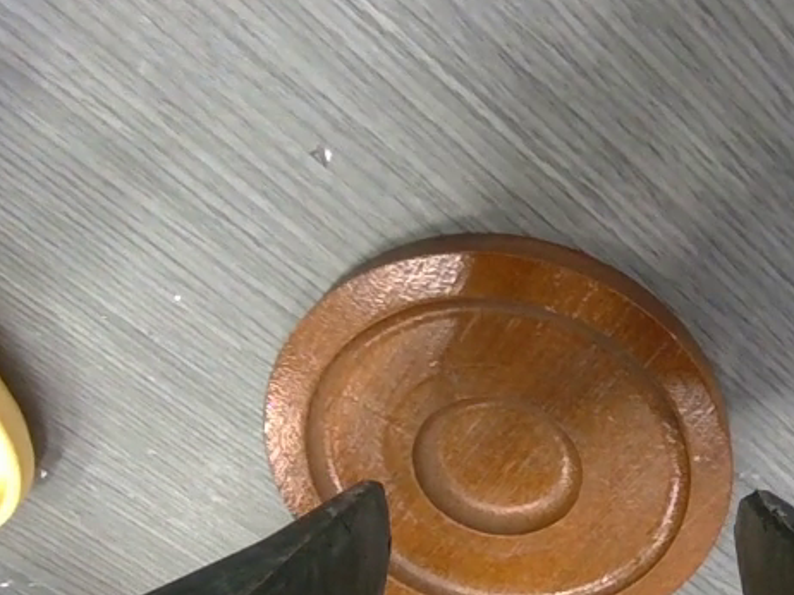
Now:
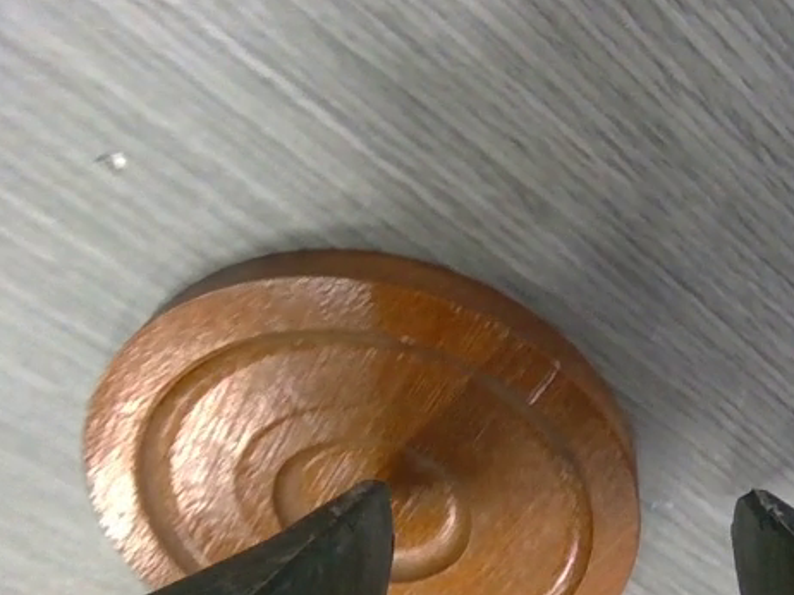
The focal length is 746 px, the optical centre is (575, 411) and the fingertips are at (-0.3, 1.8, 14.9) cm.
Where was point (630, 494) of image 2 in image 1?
[725, 459]
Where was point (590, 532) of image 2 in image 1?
[686, 493]
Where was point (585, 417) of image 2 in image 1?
[691, 385]
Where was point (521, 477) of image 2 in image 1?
[630, 438]
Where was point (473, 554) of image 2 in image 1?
[580, 510]
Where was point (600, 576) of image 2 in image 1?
[691, 536]
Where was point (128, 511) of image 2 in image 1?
[291, 453]
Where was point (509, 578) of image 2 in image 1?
[609, 535]
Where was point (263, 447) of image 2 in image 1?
[413, 402]
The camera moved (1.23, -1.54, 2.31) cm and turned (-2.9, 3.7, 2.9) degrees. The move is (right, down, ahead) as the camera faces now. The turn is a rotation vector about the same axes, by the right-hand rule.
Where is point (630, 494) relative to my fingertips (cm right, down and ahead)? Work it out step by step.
Same point in image 1: (725, 459)
Lens distortion: small
Without the rotation = (725, 459) rotated by (2.9, -3.7, -2.9) degrees = (676, 415)
Parallax in y = 415 - 494 = -79 px
Pixels from centre = 415 - 411 = 4 px
Depth = (focal length * move down - pixels from centre * move ahead) / parallax = (746 * (-1.54) - 4 * 2.31) / (-79) = (-1148.84 - 9.24) / (-79) = -1158.08 / (-79) = 14.7 cm
Right of the camera = (x - centre x) * depth / focal length = (630 - 575) * 14.7 / 746 = 1.1 cm
Down from the camera = (y - centre y) * depth / focal length = (494 - 411) * 14.7 / 746 = 1.6 cm
From the fingertips = (right, down, depth) - fingertips = (1.1, 1.6, 14.7) - (-0.3, 1.8, 14.9) = (1.4, -0.2, -0.2) cm
If I closed now, would that point be between the fingertips? yes
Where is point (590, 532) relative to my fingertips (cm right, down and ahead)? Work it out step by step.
Same point in image 1: (686, 493)
Lens distortion: small
Without the rotation = (686, 493) rotated by (2.9, -3.7, -2.9) degrees = (640, 450)
Parallax in y = 450 - 532 = -82 px
Pixels from centre = 450 - 411 = 39 px
Depth = (focal length * move down - pixels from centre * move ahead) / parallax = (746 * (-1.54) - 39 * 2.31) / (-82) = (-1148.84 - 90.09) / (-82) = -1238.93 / (-82) = 15.1 cm
Right of the camera = (x - centre x) * depth / focal length = (590 - 575) * 15.1 / 746 = 0.3 cm
Down from the camera = (y - centre y) * depth / focal length = (532 - 411) * 15.1 / 746 = 2.4 cm
From the fingertips = (right, down, depth) - fingertips = (0.3, 2.4, 15.1) - (-0.3, 1.8, 14.9) = (0.6, 0.6, 0.2) cm
If I closed now, would that point be between the fingertips? yes
